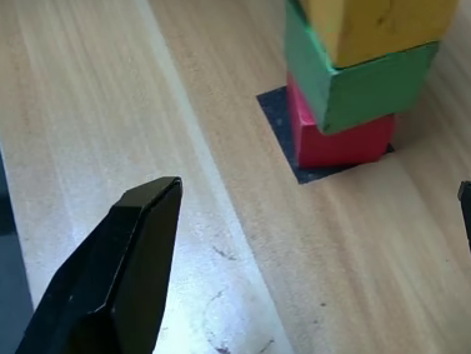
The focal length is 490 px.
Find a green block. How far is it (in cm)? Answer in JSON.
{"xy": [356, 94], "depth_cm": 18.0}
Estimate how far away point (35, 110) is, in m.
0.249
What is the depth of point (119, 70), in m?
0.262
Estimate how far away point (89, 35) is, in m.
0.273
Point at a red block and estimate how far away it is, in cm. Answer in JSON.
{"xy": [362, 144], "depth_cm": 22.4}
